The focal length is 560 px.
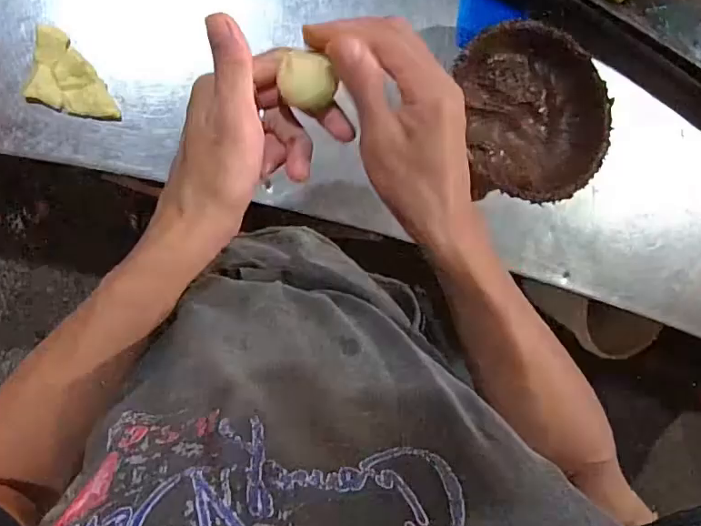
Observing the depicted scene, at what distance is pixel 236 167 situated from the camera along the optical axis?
0.30 meters

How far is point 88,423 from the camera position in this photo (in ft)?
0.95

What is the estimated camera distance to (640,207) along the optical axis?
2.344 feet

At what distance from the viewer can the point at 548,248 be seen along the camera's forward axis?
69.8 cm

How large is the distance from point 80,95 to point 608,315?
118.4 centimetres

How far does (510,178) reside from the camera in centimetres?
60.5

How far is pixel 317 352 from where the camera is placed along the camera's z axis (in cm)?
30.2

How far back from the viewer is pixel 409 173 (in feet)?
1.02

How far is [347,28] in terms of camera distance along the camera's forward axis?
29.9 centimetres

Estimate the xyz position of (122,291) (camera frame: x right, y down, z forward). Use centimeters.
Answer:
(-12.6, 1.4, 29.3)

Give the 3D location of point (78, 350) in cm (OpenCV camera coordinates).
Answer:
(-15.4, 4.7, 28.8)

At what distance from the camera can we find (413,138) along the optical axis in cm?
30.5

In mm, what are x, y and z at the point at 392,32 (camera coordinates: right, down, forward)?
(27, -133, 302)
